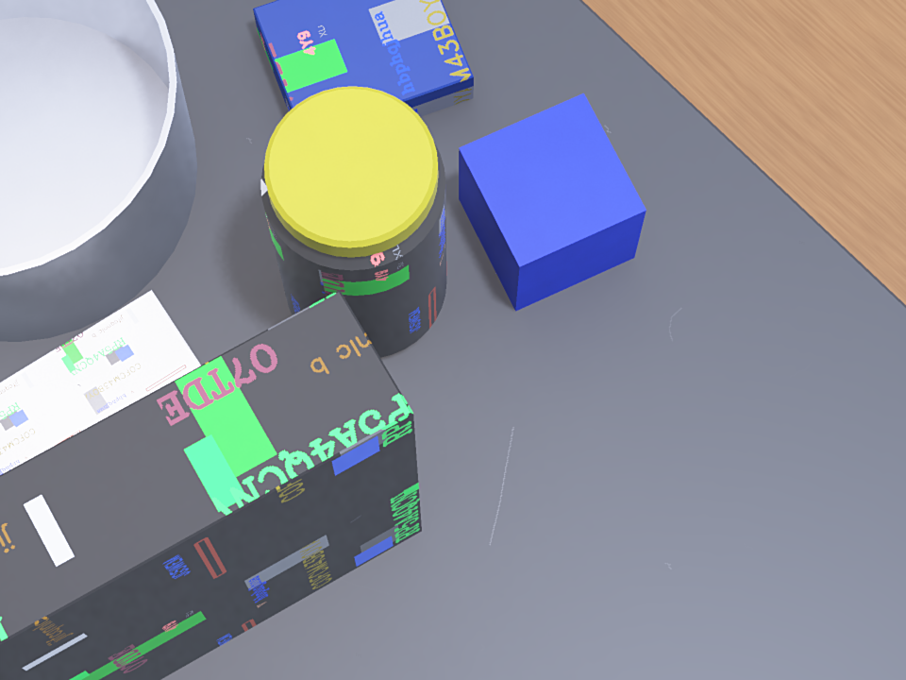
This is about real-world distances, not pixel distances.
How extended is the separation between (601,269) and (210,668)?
0.252 m

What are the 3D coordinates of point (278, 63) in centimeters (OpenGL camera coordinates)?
(-8.1, 12.8, -94.8)

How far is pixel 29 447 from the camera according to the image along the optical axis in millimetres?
843

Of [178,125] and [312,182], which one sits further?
[178,125]

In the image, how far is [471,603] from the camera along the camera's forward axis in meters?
0.898

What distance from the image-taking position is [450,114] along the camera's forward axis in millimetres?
968

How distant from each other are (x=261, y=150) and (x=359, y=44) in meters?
0.068

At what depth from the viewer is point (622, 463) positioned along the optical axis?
917 mm

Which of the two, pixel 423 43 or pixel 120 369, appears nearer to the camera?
pixel 120 369

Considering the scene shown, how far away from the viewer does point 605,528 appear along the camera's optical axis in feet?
2.979

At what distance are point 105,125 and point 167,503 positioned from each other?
0.305 metres

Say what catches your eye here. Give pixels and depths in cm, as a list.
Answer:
- box (365, 50): 95.0 cm
- block (549, 201): 88.9 cm

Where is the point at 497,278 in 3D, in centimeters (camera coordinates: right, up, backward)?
(2.1, 2.9, -94.3)

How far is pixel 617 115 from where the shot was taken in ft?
3.175

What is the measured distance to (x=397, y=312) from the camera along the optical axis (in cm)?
87.3

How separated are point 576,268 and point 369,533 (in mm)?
159

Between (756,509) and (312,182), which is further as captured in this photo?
(756,509)

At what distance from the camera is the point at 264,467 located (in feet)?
2.341
